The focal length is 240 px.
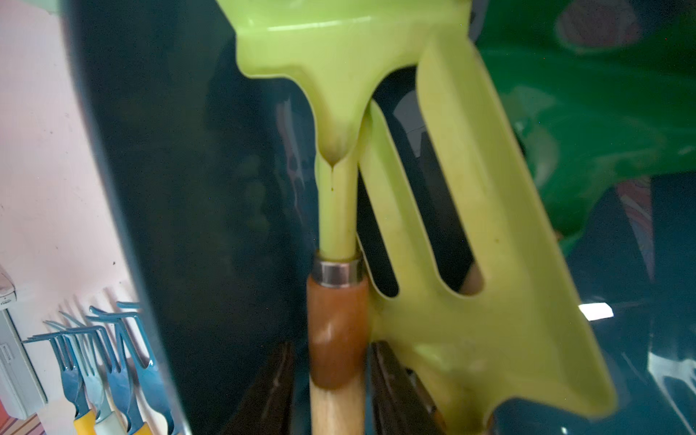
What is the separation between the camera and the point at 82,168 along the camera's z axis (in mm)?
204

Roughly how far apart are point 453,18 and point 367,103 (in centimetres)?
3.0

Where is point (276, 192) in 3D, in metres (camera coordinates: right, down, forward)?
(-0.026, -0.010, 0.106)

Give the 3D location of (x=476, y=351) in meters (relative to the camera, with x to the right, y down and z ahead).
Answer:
(0.038, 0.034, 0.067)

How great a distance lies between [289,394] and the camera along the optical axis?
0.262 ft

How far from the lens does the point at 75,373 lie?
302 mm

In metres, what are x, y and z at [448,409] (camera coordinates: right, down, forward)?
(0.035, 0.055, 0.075)

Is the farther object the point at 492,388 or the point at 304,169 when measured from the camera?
the point at 304,169

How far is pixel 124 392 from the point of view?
0.795ft

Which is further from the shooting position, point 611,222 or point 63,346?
point 63,346

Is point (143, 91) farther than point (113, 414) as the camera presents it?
No

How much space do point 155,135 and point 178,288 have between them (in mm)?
42

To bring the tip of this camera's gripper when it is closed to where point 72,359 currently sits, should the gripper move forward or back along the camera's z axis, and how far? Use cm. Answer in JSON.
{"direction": "forward", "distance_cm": 20.5}

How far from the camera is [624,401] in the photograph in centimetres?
8.2

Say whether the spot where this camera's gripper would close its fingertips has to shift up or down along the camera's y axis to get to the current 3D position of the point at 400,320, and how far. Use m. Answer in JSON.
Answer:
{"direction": "up", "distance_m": 0.018}

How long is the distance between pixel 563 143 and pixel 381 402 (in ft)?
0.281

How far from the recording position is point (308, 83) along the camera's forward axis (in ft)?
0.259

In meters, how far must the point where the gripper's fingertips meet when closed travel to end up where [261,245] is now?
0.051

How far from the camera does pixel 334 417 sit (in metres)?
0.088

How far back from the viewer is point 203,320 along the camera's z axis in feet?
0.254

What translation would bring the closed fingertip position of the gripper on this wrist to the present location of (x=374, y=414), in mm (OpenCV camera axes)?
(12, 10, -15)

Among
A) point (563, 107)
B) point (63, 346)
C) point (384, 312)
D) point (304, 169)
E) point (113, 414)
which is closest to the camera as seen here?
point (563, 107)

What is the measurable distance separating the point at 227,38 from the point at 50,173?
0.275 m

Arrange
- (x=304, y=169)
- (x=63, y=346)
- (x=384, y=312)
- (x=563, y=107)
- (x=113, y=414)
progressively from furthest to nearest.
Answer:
(x=63, y=346) > (x=113, y=414) > (x=304, y=169) > (x=384, y=312) > (x=563, y=107)

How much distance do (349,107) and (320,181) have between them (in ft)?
0.077

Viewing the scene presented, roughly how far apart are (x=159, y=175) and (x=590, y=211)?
0.413 ft

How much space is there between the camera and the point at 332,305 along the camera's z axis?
81 mm
